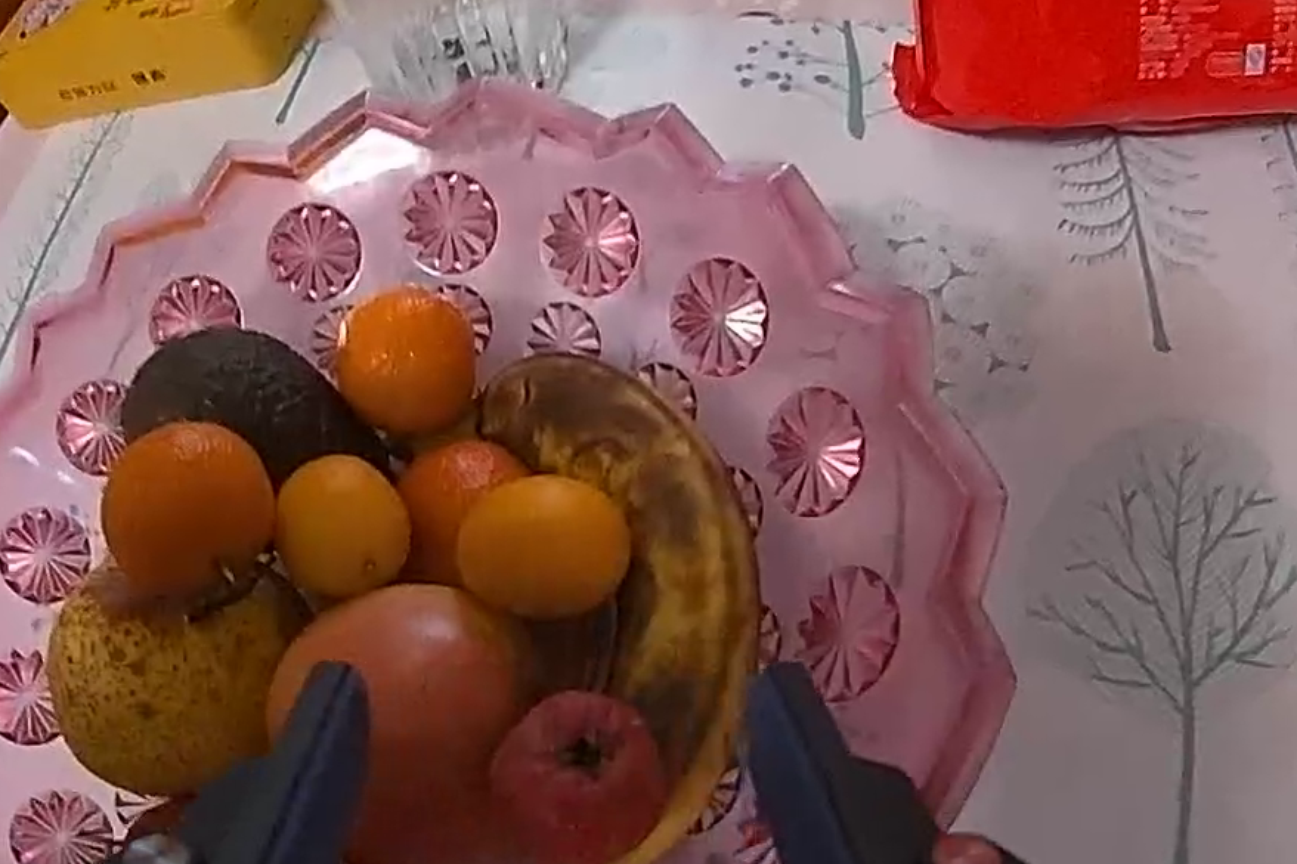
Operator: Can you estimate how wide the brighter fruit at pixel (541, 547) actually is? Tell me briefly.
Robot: The brighter fruit at pixel (541, 547): about 1.5 inches.
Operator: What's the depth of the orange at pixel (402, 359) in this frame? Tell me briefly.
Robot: Around 9.0 inches.
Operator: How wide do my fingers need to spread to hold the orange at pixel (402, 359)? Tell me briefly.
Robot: About 1.4 inches across.
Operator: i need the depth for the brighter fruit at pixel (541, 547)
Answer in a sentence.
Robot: The camera is 7.3 inches from the brighter fruit at pixel (541, 547).
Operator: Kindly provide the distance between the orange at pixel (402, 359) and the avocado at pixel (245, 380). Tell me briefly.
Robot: 1.6 inches or so.
